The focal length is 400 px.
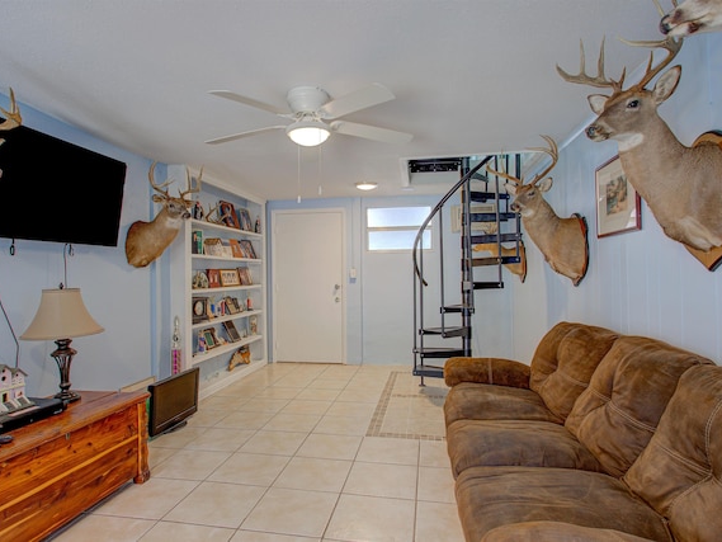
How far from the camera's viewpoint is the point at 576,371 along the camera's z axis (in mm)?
2261

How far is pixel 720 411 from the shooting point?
1.21m

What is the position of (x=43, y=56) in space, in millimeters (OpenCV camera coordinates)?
(-1525, -1030, 1894)

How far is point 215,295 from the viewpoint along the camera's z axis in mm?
4734

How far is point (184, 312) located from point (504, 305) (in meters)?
3.73

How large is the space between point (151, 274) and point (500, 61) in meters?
3.23

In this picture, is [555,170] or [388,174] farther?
[388,174]

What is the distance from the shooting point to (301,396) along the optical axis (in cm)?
413

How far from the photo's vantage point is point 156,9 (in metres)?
1.58

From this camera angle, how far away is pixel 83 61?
76.8 inches

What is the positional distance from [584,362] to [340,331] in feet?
12.1

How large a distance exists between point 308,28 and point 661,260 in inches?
79.4

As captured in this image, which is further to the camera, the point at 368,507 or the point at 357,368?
the point at 357,368

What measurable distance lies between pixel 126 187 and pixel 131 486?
227 centimetres

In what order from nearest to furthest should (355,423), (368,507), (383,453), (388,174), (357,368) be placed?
(368,507) → (383,453) → (355,423) → (388,174) → (357,368)

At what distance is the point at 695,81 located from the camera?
5.73 ft

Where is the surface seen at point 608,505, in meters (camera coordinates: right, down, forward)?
(0.83, 0.79, 1.35)

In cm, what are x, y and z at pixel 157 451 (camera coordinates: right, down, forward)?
(-147, 130, 287)

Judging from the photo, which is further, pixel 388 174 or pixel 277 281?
pixel 277 281

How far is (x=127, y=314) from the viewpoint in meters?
3.27

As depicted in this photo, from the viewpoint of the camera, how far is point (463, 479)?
165cm

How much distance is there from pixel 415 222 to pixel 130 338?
144 inches

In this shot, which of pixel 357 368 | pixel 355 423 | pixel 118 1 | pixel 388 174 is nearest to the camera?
pixel 118 1
